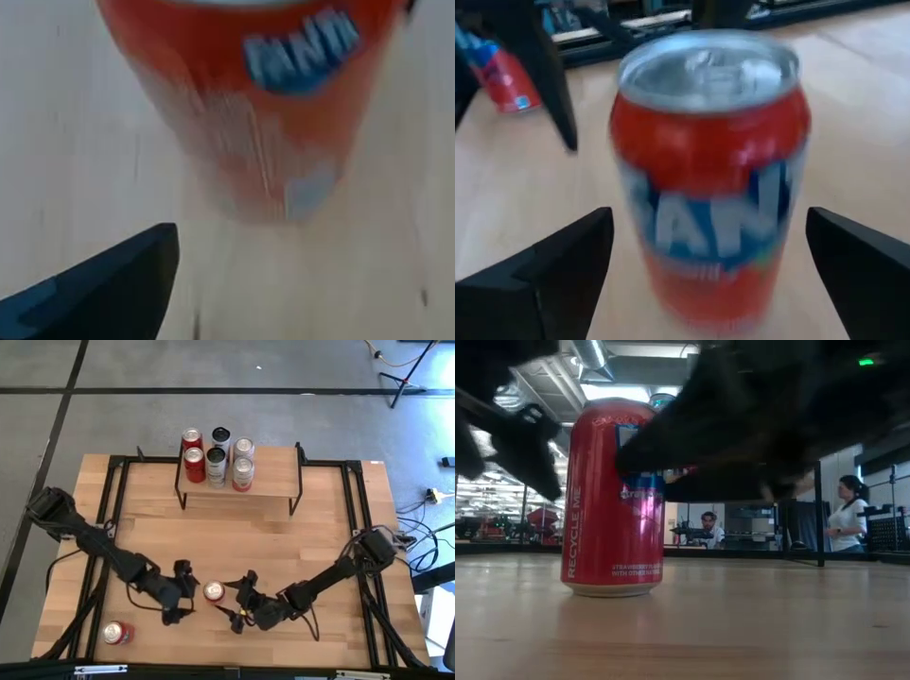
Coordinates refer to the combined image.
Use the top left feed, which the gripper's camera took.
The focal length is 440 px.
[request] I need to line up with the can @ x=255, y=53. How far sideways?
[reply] 0.6 inches to the left
